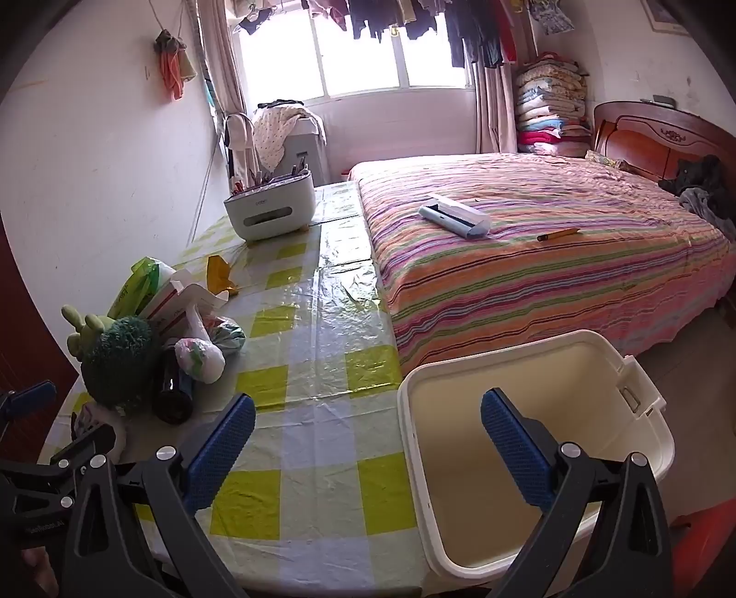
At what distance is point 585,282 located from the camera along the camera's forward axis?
1.289 feet

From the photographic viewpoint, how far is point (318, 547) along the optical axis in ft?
0.41

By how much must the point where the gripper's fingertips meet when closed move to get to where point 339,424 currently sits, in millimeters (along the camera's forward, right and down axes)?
(74, -23, 48)

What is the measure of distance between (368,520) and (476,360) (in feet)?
0.49

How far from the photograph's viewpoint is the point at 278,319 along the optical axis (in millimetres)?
333

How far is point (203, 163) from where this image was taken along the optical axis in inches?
46.36

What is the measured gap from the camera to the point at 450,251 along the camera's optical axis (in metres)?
0.40

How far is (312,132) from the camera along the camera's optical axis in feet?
5.99

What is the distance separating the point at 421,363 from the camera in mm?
431

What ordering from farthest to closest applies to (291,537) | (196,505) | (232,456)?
(291,537) > (232,456) > (196,505)

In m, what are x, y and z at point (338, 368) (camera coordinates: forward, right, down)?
(0.253, -0.027, 0.050)

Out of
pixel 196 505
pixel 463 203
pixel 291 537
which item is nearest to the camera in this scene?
pixel 196 505

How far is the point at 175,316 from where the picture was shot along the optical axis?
0.27m

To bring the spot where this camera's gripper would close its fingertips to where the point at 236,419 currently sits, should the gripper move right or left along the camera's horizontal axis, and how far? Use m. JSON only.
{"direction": "left", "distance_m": 0.051}

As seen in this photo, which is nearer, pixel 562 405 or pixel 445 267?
pixel 562 405

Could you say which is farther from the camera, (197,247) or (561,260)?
(197,247)

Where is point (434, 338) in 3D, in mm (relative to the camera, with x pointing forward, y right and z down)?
(415, 98, 38)

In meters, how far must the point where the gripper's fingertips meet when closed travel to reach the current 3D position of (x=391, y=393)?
0.10

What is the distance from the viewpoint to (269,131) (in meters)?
1.72

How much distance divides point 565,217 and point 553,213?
1.18 inches

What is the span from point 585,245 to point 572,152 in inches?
87.61

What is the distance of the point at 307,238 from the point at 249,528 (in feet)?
1.70

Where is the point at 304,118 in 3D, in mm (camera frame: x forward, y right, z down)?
(1768, -492, -1500)

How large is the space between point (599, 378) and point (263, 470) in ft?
1.02

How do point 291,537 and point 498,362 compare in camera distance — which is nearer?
point 291,537

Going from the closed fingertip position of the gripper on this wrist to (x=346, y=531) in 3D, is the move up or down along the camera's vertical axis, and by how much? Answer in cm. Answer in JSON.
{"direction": "down", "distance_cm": 9.7}

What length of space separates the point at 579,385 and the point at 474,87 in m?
3.06
